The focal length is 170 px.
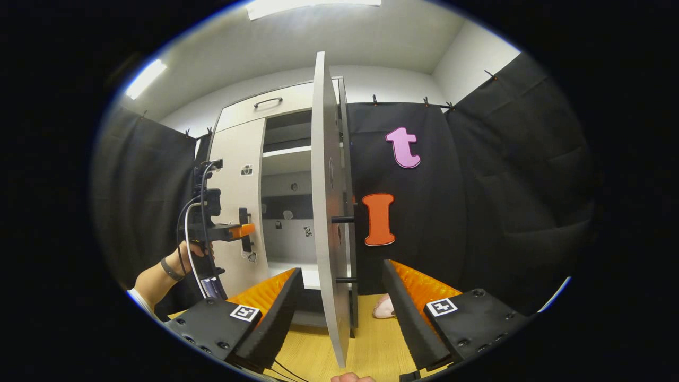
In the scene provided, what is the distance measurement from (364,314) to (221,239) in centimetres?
71.0

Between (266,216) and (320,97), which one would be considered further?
(266,216)

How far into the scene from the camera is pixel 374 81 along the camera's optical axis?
1.48 m

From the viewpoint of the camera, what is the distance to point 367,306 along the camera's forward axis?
66.6cm

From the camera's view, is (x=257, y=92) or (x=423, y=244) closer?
(x=423, y=244)

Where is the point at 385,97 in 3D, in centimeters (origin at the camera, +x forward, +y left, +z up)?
(140.8, -45.2, 111.4)

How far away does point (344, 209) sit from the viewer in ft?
1.38

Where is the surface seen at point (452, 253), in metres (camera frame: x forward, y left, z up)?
(0.765, -0.639, -0.377)

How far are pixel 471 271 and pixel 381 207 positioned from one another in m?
0.72

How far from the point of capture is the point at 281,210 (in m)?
0.82

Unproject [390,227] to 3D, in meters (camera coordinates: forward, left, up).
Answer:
(0.866, -0.268, -0.195)

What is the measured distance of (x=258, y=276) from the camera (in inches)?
17.84

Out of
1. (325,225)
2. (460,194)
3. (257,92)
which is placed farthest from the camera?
(257,92)

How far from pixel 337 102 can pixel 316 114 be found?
352mm

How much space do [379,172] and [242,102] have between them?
79.3 centimetres

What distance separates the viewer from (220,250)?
1.531 feet

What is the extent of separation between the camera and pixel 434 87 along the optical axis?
55.68 inches

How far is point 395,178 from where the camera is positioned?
2.910 ft

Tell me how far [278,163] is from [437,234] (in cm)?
88.1

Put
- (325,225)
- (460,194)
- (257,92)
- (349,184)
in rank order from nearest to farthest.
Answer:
(325,225)
(349,184)
(460,194)
(257,92)

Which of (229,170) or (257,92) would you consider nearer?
(229,170)

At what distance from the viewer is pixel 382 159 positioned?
91.1 cm

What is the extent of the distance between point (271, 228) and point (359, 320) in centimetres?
67.3
